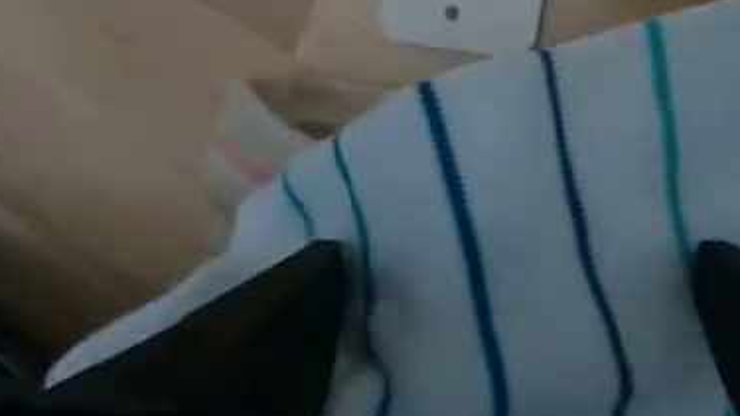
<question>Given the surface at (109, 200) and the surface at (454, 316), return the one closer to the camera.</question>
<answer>The surface at (454, 316).</answer>
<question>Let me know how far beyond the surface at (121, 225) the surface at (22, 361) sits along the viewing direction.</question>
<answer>2.8 centimetres.</answer>
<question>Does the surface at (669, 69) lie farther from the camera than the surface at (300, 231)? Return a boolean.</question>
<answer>False</answer>
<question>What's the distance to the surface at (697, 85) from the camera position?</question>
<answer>9.4 centimetres.</answer>
